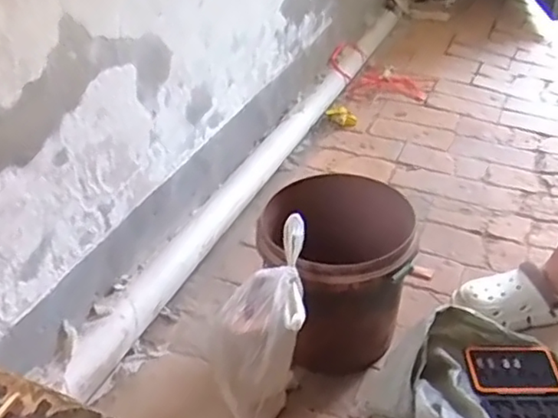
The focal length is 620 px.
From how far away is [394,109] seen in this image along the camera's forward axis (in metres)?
1.822

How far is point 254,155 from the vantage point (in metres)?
1.536

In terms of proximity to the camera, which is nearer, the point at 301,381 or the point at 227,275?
the point at 301,381

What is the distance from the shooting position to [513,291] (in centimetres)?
109.1

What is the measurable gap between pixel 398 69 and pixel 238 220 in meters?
0.945

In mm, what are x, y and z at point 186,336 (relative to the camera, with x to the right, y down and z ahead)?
(-165, 230, 1146)

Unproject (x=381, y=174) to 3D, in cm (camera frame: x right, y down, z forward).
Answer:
(26.4, -8.8, 157.2)

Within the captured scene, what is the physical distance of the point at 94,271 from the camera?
1110 millimetres

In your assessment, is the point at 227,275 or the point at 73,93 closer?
the point at 73,93

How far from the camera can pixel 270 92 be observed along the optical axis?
157.8 centimetres

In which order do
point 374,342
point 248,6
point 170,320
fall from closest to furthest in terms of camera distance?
point 374,342 < point 170,320 < point 248,6

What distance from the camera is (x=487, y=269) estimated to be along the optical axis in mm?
1294

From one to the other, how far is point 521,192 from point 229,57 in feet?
2.648

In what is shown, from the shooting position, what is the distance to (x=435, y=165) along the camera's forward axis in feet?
5.300

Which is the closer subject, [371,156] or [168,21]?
[168,21]

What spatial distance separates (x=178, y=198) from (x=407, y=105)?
2.868 feet

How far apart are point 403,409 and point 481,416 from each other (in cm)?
9.4

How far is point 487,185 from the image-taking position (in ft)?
5.122

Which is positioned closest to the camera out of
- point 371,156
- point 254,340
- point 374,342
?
point 254,340

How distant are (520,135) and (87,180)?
1295 millimetres

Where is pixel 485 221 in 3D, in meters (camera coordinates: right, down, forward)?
(0.489, 0.030, 1.427)

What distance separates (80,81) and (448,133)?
3.745ft

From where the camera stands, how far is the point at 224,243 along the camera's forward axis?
1.346 metres
